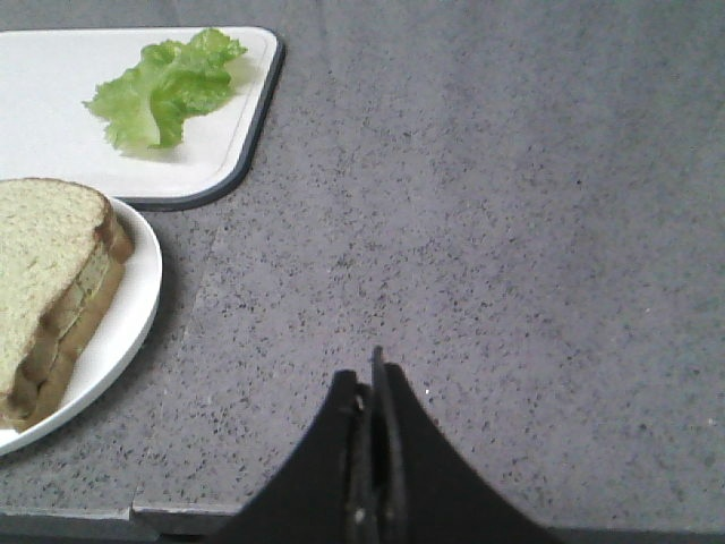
Q: In the camera image, is the bread up or down from the lettuce?
A: down
Q: Someone wants to drag the lettuce to the bread. Do they drag it right or left in the picture?
A: left
